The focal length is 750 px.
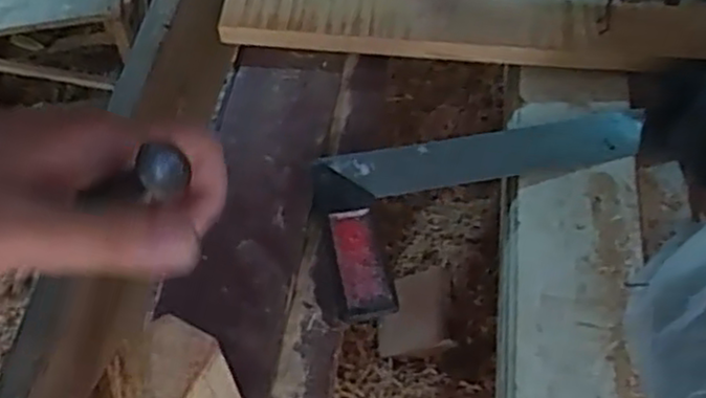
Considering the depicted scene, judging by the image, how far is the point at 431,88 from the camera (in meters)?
1.206

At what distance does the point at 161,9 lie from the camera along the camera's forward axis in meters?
0.735

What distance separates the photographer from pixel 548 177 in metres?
0.569

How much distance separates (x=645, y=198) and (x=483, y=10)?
0.654ft

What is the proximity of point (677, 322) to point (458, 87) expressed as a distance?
0.790m

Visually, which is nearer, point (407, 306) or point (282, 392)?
point (282, 392)

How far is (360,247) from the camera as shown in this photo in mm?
530

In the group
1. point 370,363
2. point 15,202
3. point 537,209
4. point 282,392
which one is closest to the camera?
point 15,202

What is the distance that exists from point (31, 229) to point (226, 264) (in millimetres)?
270

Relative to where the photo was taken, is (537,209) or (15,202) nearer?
(15,202)

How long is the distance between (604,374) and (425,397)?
374 millimetres

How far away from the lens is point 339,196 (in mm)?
547

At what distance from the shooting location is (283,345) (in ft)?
1.636

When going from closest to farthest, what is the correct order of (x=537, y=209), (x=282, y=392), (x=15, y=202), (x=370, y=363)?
1. (x=15, y=202)
2. (x=282, y=392)
3. (x=537, y=209)
4. (x=370, y=363)

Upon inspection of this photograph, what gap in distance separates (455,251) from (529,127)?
16.21 inches

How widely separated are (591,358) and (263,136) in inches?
11.27

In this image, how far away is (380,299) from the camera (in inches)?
20.35

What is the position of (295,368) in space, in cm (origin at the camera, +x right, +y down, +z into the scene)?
(-3.8, 11.2, 49.5)

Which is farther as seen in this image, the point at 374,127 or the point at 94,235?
the point at 374,127

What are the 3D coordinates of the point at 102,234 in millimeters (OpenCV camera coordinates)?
(-85, 12, 255)

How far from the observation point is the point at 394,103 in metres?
1.201

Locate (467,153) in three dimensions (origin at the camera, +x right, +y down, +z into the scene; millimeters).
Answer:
(86, -34, 563)

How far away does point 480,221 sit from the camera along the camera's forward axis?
3.413 feet
